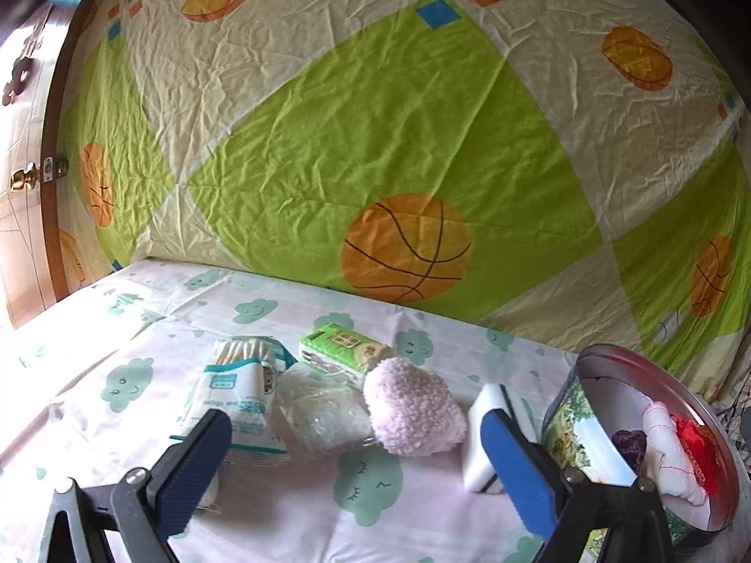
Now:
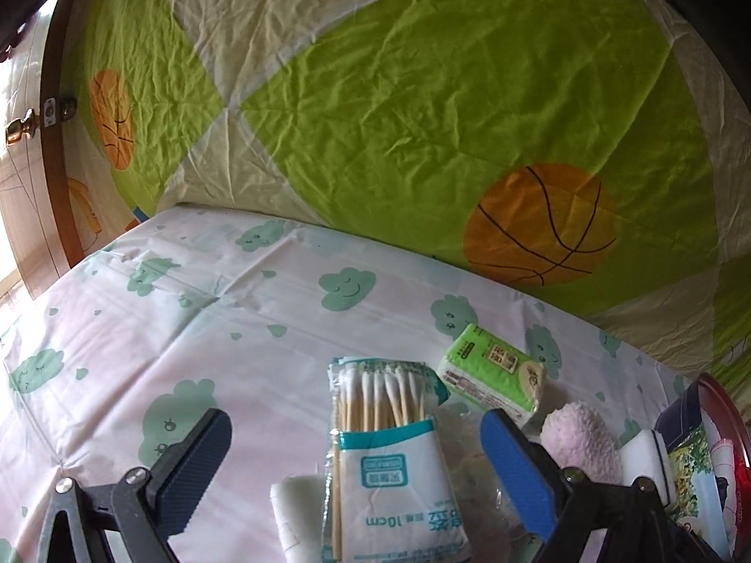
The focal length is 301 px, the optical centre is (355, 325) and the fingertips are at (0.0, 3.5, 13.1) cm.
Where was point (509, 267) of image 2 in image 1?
[386, 286]
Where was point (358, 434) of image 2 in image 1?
[215, 365]
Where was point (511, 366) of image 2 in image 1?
[351, 344]
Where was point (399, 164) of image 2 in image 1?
[287, 218]
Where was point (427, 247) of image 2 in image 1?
[319, 279]
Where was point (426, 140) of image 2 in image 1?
[302, 198]
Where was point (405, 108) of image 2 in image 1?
[287, 177]
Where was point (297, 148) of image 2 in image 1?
[223, 213]
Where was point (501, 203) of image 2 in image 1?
[362, 235]
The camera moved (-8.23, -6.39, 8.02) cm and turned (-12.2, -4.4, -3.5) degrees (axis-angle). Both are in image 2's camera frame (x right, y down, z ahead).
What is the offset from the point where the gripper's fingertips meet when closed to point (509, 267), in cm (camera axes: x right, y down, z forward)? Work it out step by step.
Same point in image 1: (386, 286)
Lens distortion: too large to triangulate
Depth ≈ 26.3 cm
Right of the camera ≈ 15.2 cm
Down from the camera ≈ -5.7 cm
Offset = (right, down, depth) − fingertips = (15.2, -5.7, 26.3) − (0.0, 3.5, 13.1) = (15.2, -9.2, 13.2) cm
Would the fingertips close on that exact spot? no
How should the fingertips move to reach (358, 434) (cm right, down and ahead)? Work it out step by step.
Same point in image 1: (215, 365)
Lens distortion: small
With the camera's turn undone = (215, 365) rotated by (12.2, 4.4, 3.5) degrees = (242, 293)
Disparity in y = 293 − 434 = -141 px
Pixels from centre = 293 − 325 = -32 px
Depth = (focal length × move down − pixels from centre × move ahead) / disparity = (301 × (-6.39) − (-32) × 8.02) / (-141) = (-1923.39 − (-256.64)) / (-141) = -1666.75 / (-141) = 11.8 cm
Right of the camera ≈ 0.1 cm
Down from the camera ≈ 4.5 cm
Offset = (right, down, depth) − fingertips = (0.1, 4.5, 11.8) − (0.0, 3.5, 13.1) = (0.1, 1.0, -1.3) cm
Would the fingertips close on that exact spot? yes
